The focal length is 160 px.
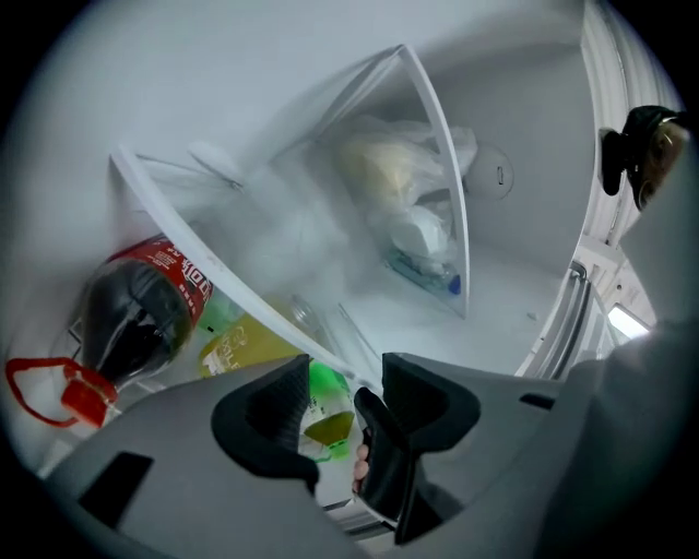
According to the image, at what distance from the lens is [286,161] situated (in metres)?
0.284

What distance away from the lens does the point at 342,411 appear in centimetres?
21.4

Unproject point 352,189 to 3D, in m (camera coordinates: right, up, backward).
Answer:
(0.006, 0.204, -0.355)

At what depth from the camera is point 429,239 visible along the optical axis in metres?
0.258

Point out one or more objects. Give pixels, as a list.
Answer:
- clear bin (410, 207)

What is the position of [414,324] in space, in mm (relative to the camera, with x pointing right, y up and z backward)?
(143, -105, -344)

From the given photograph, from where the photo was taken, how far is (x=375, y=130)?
24.5 cm

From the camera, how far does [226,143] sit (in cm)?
10.5

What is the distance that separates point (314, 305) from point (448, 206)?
39.9 cm

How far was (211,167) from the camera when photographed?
0.121 m

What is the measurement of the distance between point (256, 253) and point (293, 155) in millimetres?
223

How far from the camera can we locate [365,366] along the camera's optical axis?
0.329 m

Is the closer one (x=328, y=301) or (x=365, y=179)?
(x=365, y=179)

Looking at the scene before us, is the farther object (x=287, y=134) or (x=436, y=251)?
(x=436, y=251)

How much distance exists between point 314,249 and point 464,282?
32.2 cm

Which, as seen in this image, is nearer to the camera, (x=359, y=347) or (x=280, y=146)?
(x=280, y=146)

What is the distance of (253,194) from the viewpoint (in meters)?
0.283

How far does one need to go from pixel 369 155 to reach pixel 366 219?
7.94 inches
